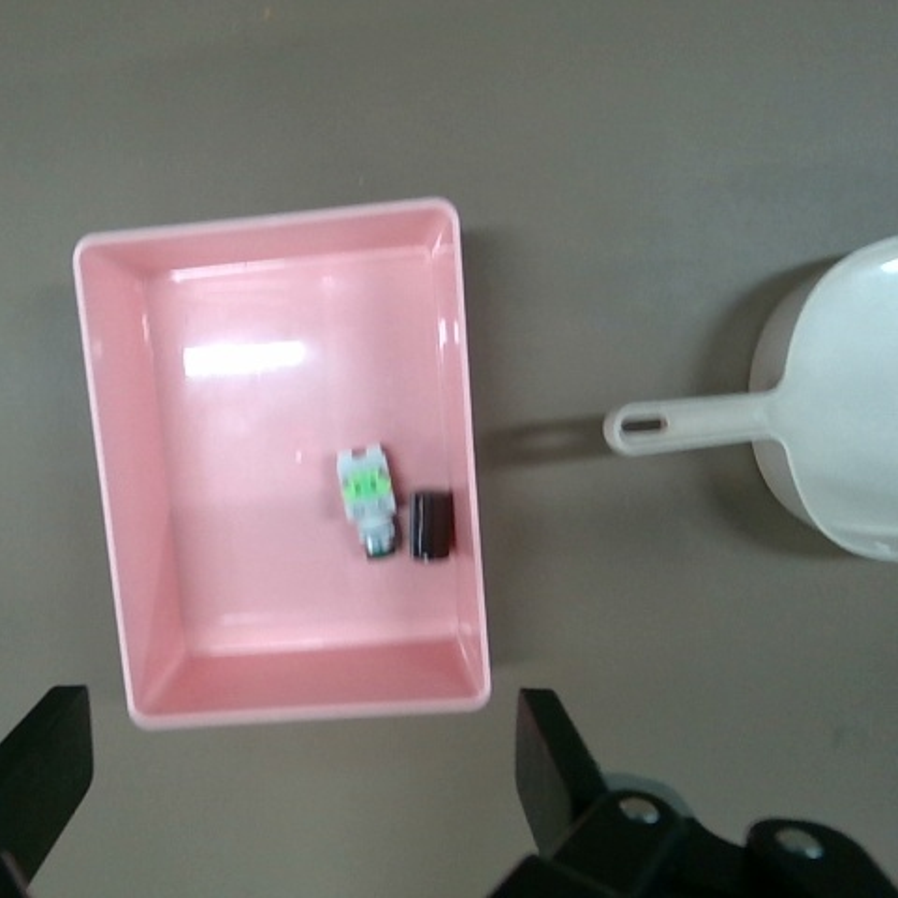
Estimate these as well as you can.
> To grab the dark block, do I steer left or right?
Right.
> Robot, is the bin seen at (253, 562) under 200 millimetres from your finger tips? Write 1 for yes and 0 for no.
0
> What is the forward (approach-axis) distance from the jaw tips to the dark block? Say it as you would aloud.
Three hundred seventy-one millimetres.
